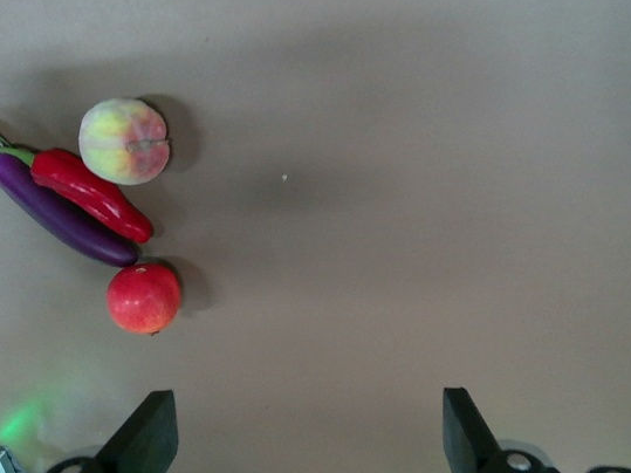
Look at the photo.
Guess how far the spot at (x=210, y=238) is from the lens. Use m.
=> 0.506m
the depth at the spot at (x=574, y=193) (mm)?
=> 379mm
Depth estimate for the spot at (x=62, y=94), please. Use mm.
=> 466mm
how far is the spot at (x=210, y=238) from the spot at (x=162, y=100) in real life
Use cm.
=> 15.2cm
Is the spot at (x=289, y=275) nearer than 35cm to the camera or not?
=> no
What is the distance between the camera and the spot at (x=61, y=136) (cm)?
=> 49.1cm
